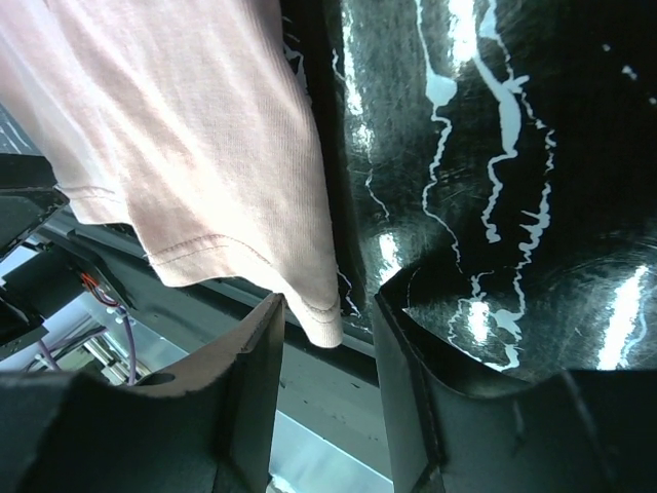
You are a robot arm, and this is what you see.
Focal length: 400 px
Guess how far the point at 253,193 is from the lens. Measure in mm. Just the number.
136

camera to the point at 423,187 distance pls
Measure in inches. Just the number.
4.1

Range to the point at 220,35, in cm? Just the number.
10.6

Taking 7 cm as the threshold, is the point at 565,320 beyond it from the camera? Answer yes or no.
yes

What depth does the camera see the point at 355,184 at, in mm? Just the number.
119

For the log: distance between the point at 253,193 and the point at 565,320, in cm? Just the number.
10.1

